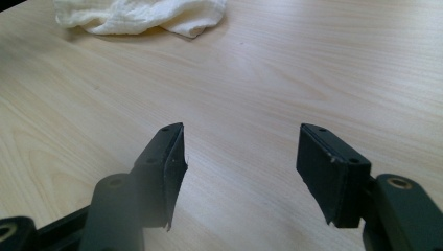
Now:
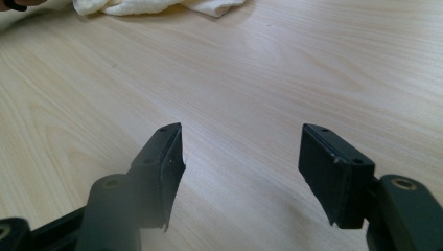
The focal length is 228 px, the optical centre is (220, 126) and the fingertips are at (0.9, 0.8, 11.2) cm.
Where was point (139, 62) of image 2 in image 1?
[120, 82]
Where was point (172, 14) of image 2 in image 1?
[150, 35]
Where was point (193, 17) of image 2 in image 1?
[170, 38]
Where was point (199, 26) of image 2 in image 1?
[176, 46]
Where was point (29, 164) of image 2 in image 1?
[11, 188]
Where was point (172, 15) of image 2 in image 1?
[151, 36]
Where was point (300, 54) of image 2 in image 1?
[270, 69]
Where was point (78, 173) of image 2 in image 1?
[62, 193]
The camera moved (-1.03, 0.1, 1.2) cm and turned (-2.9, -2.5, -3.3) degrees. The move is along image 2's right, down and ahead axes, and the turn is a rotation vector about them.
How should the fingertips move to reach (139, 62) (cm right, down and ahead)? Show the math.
Match in image 1: (120, 82)
Lens distortion: small
Without the rotation = (120, 82) rotated by (2.9, 2.5, 3.3) degrees = (134, 65)
Shift in x = 134 - 139 = -5 px, too small to triangulate
Estimated depth ≈ 22.4 cm
Right of the camera = (x - centre x) · depth / focal length = (139 - 220) · 22.4 / 228 = -8.0 cm
Down from the camera = (y - centre y) · depth / focal length = (62 - 126) · 22.4 / 228 = -6.3 cm
From the fingertips = (right, down, depth) - fingertips = (-8.0, -6.3, 22.4) - (0.9, 0.8, 11.2) = (-8.9, -7.1, 11.2) cm
Between the fingers? no
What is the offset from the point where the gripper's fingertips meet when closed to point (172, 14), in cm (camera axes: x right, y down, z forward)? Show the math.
Match in image 1: (150, 35)
Lens distortion: small
Without the rotation = (150, 35) rotated by (2.9, 2.5, 3.3) degrees = (165, 19)
Shift in x = 165 - 172 = -7 px, too small to triangulate
Estimated depth ≈ 27.1 cm
Right of the camera = (x - centre x) · depth / focal length = (172 - 220) · 27.1 / 228 = -5.7 cm
Down from the camera = (y - centre y) · depth / focal length = (14 - 126) · 27.1 / 228 = -13.3 cm
From the fingertips = (right, down, depth) - fingertips = (-5.7, -13.3, 27.1) - (0.9, 0.8, 11.2) = (-6.6, -14.1, 15.9) cm
Between the fingers? no
